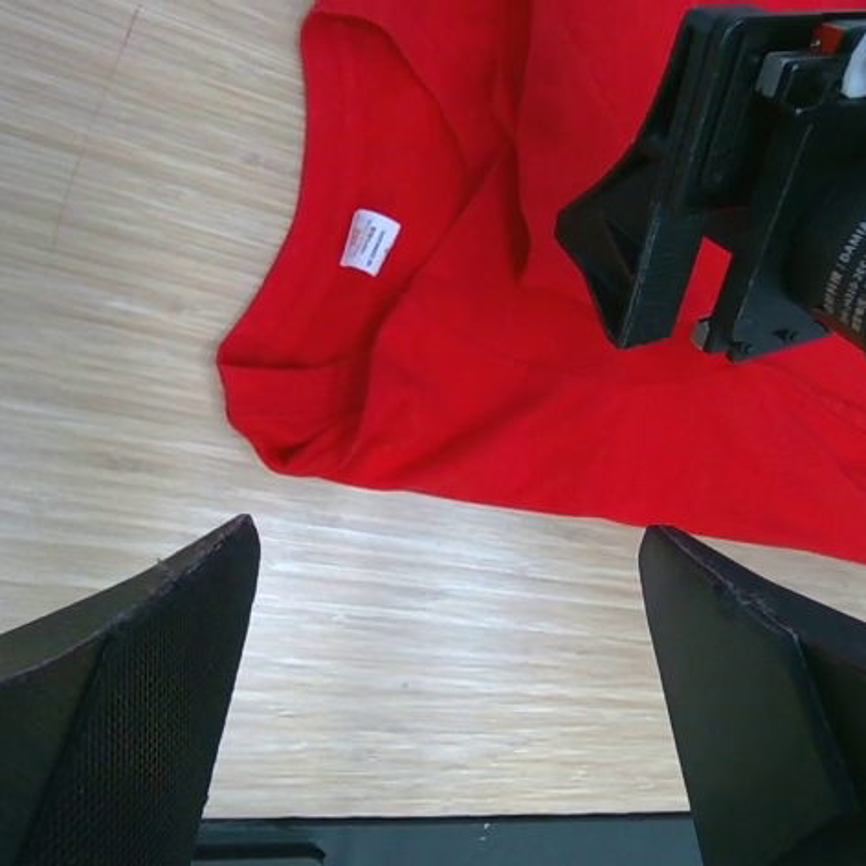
How deep is the red t-shirt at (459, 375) relative to the fingertips, in the gripper's pointing direction? Answer in centimeters.
16.0 cm
